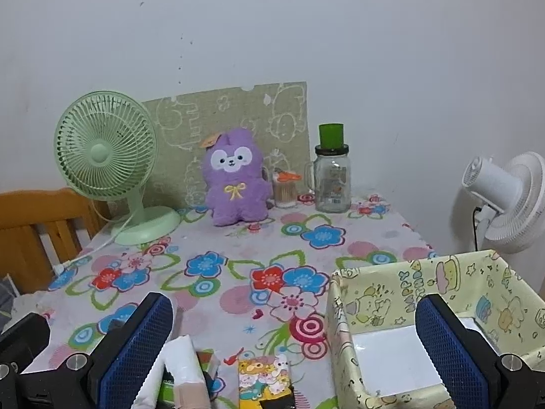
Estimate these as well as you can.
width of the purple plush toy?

12.5 centimeters.

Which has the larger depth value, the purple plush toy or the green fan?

The purple plush toy.

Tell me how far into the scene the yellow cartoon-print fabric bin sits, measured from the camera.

30.5 centimeters.

